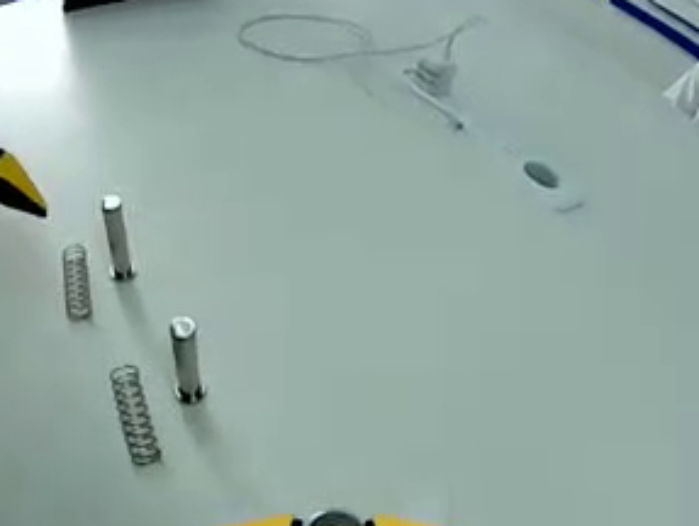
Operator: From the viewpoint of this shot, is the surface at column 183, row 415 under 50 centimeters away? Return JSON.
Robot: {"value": true}
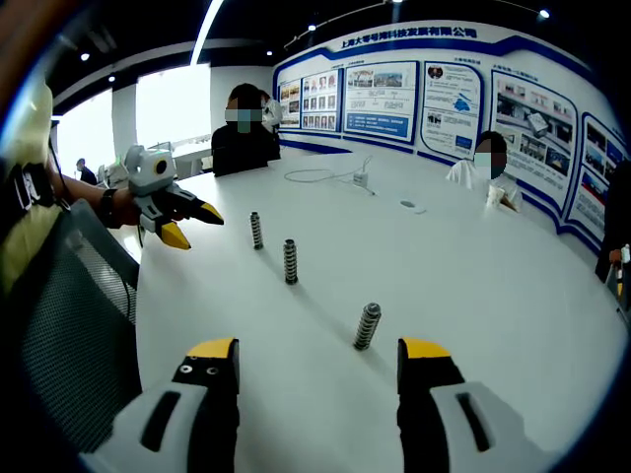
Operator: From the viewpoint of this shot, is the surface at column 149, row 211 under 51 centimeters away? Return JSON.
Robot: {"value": true}
